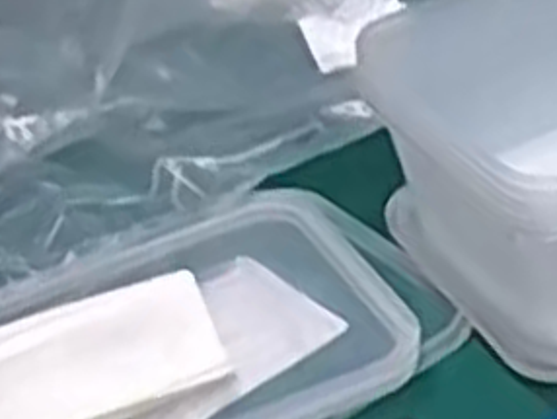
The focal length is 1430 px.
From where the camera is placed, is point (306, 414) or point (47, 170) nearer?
point (306, 414)

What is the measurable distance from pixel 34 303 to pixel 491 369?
16.0cm

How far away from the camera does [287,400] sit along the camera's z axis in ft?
1.49

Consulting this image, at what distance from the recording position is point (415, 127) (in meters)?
0.51

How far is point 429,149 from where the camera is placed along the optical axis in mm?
505

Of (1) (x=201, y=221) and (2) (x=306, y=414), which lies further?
(1) (x=201, y=221)

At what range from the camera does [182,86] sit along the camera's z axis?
0.61 meters

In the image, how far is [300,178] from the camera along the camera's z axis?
0.54 meters

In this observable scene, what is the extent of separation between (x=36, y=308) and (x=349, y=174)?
0.12 metres

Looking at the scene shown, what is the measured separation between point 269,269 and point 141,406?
0.08 m

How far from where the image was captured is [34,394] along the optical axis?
464 mm

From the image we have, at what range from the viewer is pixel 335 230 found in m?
0.52

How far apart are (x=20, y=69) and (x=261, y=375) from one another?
230mm

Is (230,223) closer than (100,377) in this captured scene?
No

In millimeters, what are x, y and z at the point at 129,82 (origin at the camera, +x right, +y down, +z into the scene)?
(-60, -51, 585)

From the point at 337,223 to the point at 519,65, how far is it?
8.8 centimetres

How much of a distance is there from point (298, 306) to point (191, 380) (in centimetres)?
5.1

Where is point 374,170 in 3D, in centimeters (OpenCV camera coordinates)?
(3.6, -1.4, 52.7)

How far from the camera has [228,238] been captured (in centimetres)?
52.1

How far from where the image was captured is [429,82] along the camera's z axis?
50.1 cm

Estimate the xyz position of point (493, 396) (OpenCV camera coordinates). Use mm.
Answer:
(73, 63, 480)
